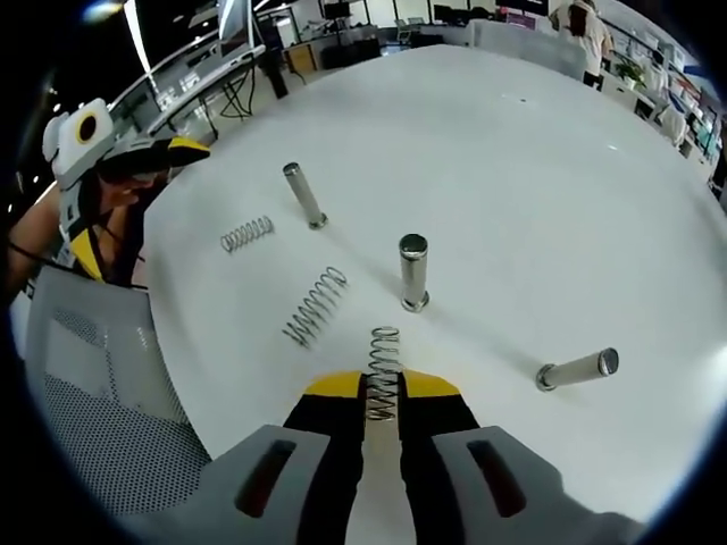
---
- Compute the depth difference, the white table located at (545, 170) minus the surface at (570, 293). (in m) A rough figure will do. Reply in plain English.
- The range offset of the white table located at (545, 170) beyond the surface at (570, 293) is 0.06 m.
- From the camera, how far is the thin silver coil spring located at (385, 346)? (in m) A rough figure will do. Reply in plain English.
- The thin silver coil spring located at (385, 346) is at a depth of 0.13 m.
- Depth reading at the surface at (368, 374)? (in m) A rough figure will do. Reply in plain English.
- In this image, the depth of the surface at (368, 374) is roughly 0.12 m.
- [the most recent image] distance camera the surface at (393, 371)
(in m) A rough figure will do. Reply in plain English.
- The surface at (393, 371) has a depth from the camera of 0.12 m.
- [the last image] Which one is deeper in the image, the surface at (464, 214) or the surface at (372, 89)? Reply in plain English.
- Between the surface at (372, 89) and the surface at (464, 214), the greater distance from the camera belongs to the surface at (372, 89).
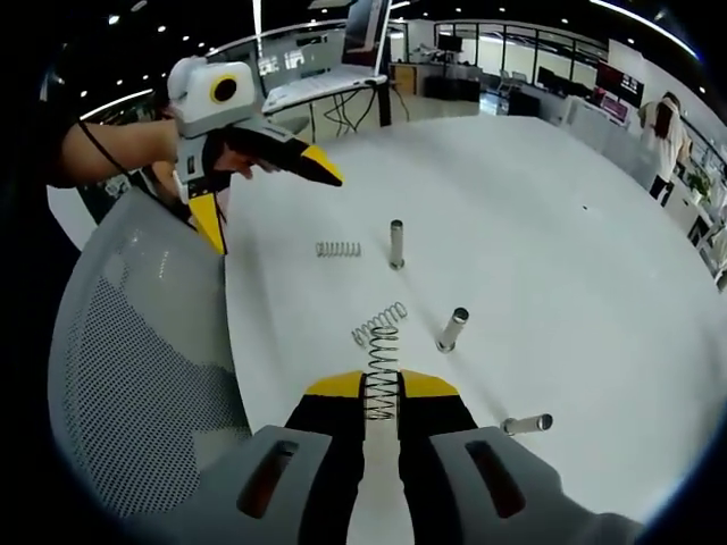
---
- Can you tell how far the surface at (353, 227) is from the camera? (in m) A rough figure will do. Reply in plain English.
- From the lens, the surface at (353, 227) is about 0.30 m away.
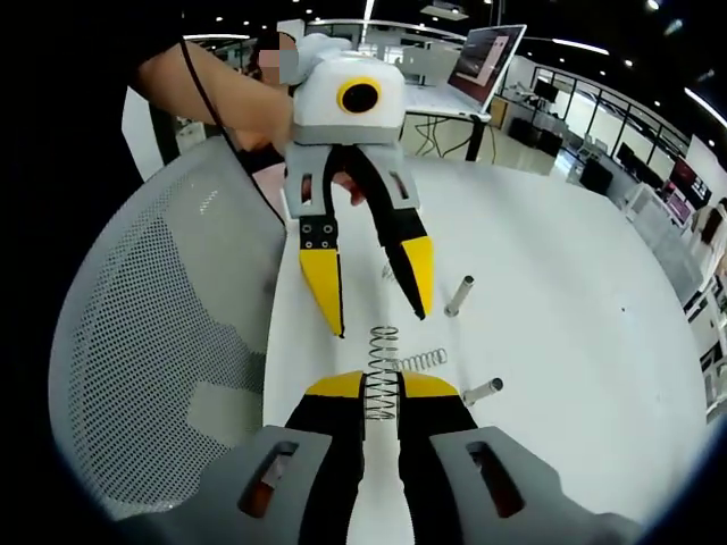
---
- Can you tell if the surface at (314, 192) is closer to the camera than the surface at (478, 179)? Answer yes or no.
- yes
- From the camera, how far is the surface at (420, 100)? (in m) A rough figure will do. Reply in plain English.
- The picture puts the surface at (420, 100) at a depth of 0.42 m.
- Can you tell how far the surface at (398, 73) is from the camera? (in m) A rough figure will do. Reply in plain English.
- Measured from the camera, the surface at (398, 73) is 0.11 m away.
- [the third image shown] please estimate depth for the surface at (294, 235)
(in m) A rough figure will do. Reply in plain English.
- The surface at (294, 235) sits 0.32 m from the camera.
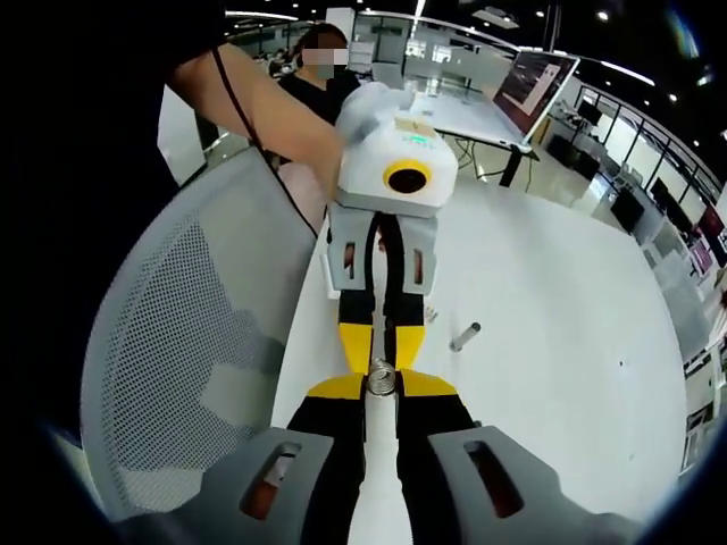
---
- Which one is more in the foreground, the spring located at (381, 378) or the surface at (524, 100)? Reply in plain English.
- The nearer to the camera, of the spring located at (381, 378) and the surface at (524, 100), is the spring located at (381, 378).
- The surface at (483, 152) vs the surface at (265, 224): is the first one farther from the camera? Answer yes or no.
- yes
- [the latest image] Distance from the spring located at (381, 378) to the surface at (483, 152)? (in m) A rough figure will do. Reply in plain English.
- From the surface at (483, 152) to the spring located at (381, 378) it is 2.98 m.
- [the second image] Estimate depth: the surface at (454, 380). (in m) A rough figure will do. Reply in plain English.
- As far as I can tell, the surface at (454, 380) is 0.18 m from the camera.
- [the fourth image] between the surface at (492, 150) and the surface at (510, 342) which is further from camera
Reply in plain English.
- Of the surface at (492, 150) and the surface at (510, 342), the one farther from the camera is the surface at (492, 150).
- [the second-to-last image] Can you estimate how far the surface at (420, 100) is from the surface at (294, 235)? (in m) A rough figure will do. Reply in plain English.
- distance from the surface at (294, 235) to the surface at (420, 100) is roughly 0.39 m
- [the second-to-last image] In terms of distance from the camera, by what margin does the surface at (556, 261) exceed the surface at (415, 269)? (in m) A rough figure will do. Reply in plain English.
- With the surface at (415, 269) set to zero depth, the surface at (556, 261) sits at 0.19 m.
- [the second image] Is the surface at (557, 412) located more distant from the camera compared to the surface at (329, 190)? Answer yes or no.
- no
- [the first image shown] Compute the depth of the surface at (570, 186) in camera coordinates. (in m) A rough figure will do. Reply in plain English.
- The camera is separated from the surface at (570, 186) by 0.17 m.
